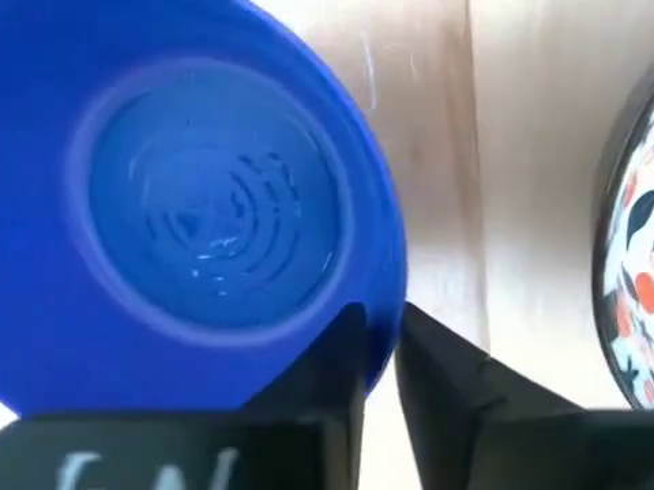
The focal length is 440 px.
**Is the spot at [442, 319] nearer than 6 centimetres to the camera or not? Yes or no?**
No.

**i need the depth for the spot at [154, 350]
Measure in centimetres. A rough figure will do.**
13 centimetres.

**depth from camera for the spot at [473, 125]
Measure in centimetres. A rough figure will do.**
12 centimetres.

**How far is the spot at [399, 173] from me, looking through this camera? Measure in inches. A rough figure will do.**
5 inches.

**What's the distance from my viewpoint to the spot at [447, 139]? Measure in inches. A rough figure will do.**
5 inches.

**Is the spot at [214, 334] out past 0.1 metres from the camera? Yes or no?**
Yes.

